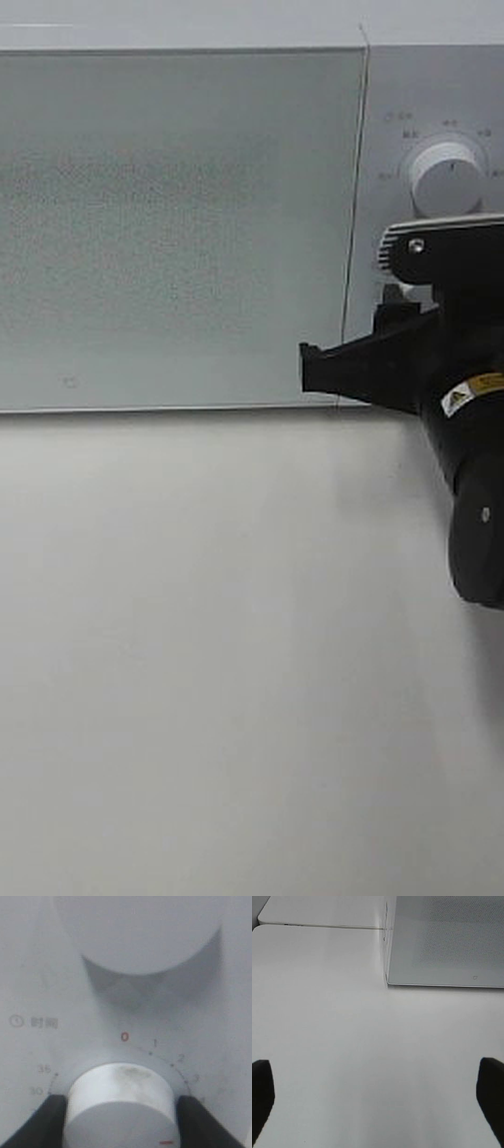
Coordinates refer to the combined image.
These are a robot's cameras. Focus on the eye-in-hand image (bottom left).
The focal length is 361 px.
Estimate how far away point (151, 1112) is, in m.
0.102
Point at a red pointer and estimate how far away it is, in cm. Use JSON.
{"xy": [164, 1142], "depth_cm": 10.6}
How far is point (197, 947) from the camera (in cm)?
7.8
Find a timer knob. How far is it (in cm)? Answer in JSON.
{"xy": [118, 1132], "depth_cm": 10.5}
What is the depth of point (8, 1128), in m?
0.130
